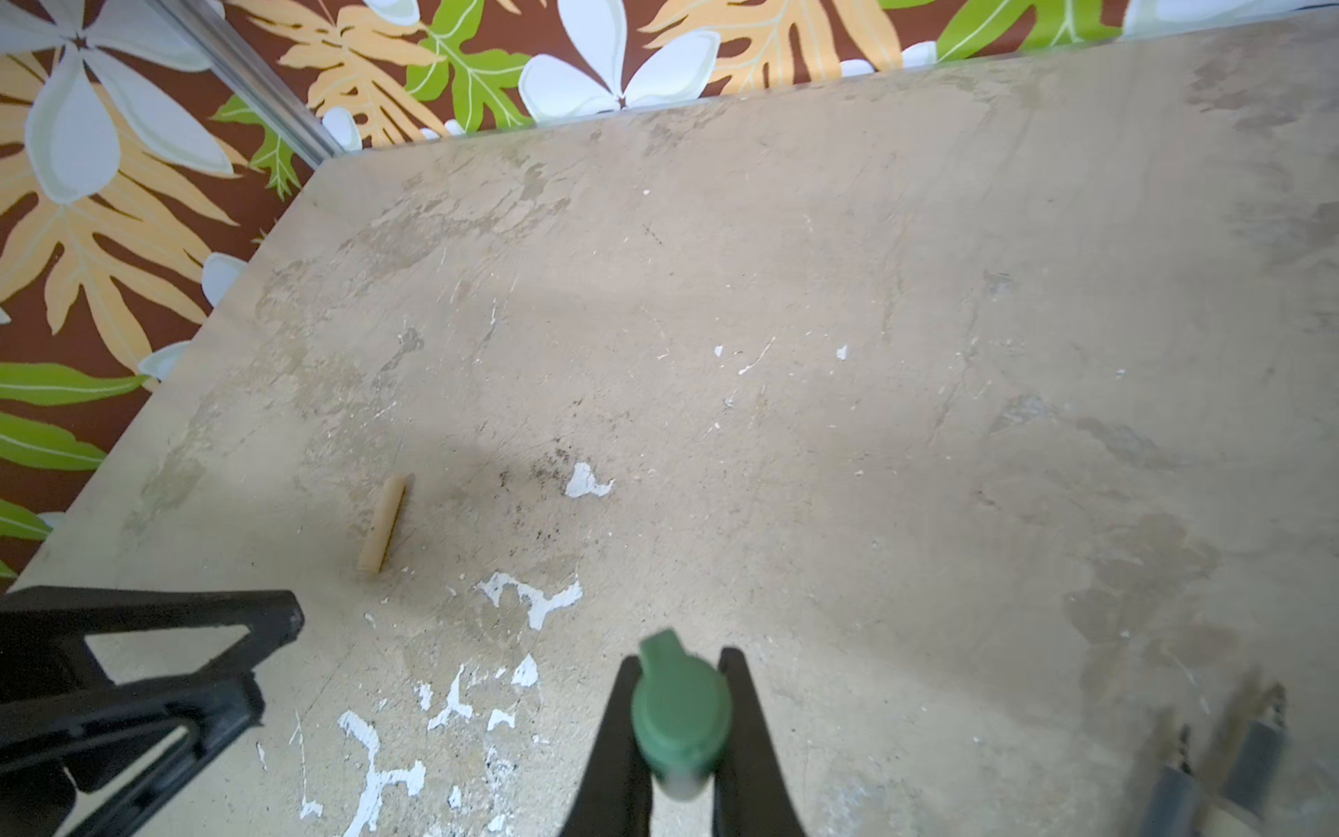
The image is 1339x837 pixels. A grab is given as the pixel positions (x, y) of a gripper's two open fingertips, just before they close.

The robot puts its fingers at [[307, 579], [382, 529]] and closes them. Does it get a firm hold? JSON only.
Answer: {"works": false, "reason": "finger_hits_object"}

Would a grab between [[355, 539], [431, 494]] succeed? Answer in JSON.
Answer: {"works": true}

